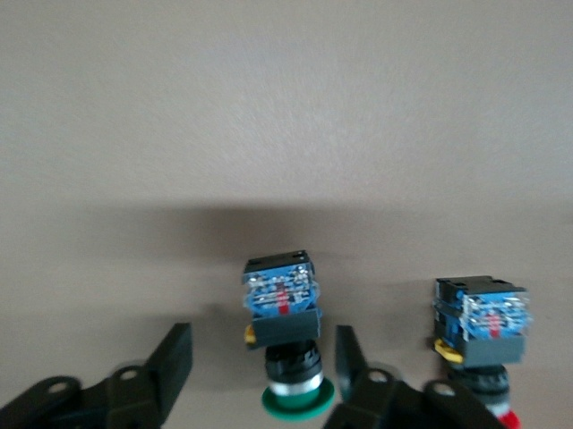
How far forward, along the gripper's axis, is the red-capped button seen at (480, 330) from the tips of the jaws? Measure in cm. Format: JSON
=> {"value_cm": 0.7}
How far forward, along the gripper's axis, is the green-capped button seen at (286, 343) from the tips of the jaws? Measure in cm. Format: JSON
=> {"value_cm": 1.0}
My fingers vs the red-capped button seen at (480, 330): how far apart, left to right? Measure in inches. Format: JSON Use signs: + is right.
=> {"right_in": 4.2}
